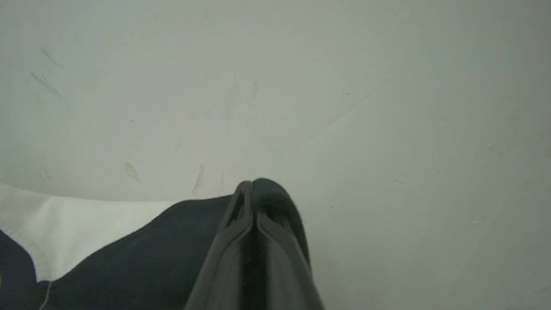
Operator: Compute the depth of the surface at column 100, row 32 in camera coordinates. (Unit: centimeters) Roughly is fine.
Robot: 16 cm
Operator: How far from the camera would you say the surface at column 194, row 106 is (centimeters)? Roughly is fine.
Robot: 17 cm
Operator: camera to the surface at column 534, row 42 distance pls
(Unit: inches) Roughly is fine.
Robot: 6 in
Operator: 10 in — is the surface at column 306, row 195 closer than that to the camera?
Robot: yes
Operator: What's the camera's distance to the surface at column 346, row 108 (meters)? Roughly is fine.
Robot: 0.17 m
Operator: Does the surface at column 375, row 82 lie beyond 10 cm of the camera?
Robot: yes
